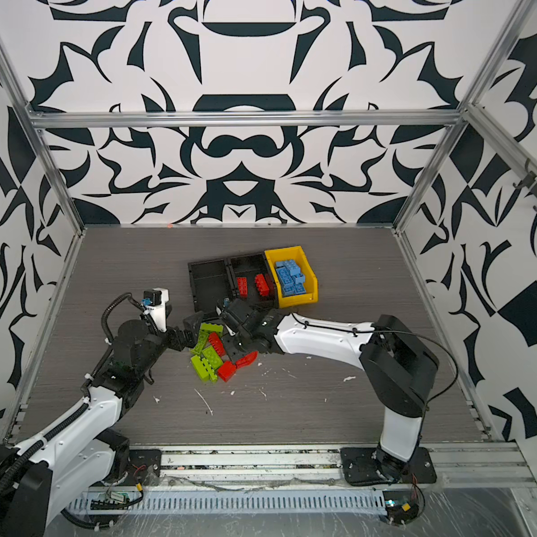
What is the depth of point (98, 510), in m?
0.731
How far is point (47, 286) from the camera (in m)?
1.075
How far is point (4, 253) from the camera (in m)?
0.870
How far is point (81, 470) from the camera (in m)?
0.555
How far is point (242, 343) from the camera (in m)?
0.767
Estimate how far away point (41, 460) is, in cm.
44.0
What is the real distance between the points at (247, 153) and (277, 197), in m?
0.215
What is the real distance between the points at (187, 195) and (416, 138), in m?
0.736
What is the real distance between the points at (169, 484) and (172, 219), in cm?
83.3
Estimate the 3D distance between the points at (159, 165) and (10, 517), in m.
0.924
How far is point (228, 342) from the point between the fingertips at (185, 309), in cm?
13.0
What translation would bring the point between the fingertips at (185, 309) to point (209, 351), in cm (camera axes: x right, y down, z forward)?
5.4, 12.6, 9.6
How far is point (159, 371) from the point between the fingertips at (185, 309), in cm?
20.1
